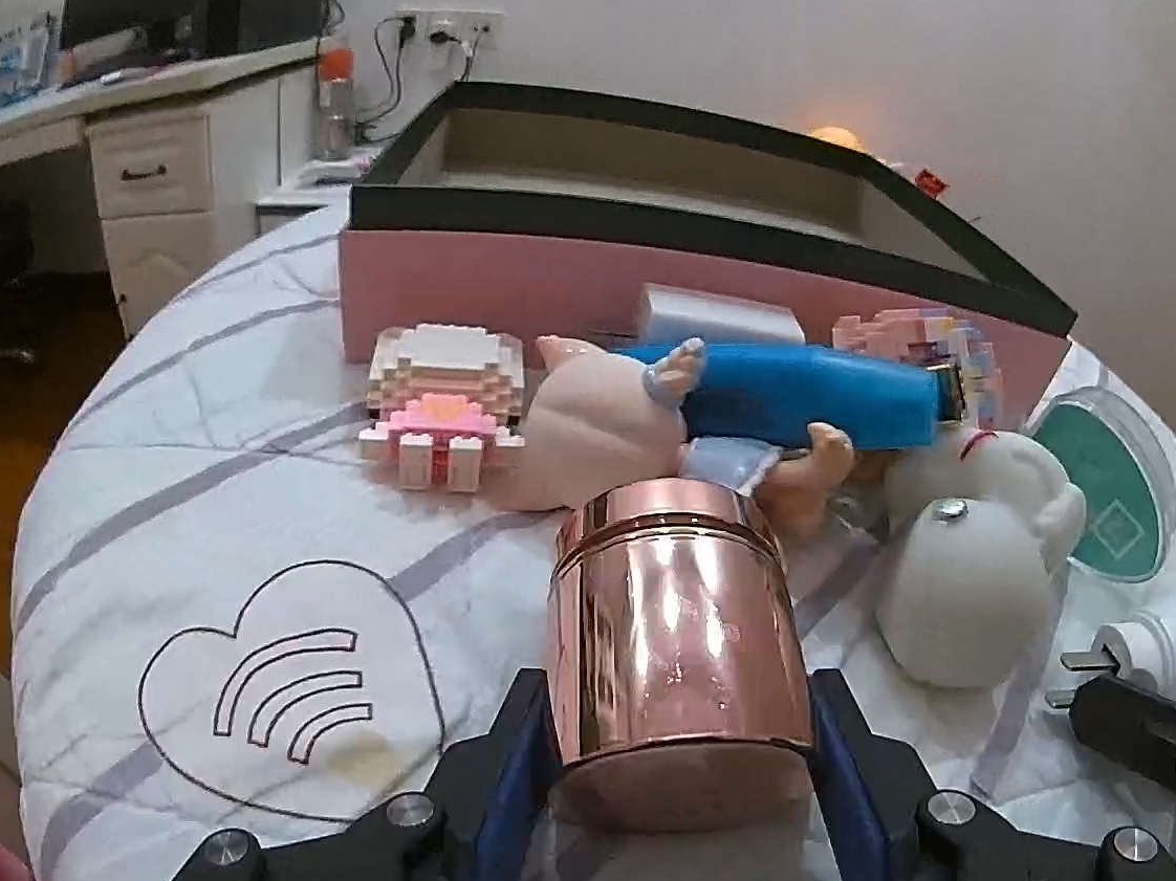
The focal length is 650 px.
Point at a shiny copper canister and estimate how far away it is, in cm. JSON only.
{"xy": [679, 707], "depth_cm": 9.1}
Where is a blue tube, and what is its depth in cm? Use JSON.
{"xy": [761, 390], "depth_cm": 15.3}
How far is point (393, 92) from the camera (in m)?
1.097
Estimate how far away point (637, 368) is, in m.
0.147
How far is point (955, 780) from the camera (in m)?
0.124
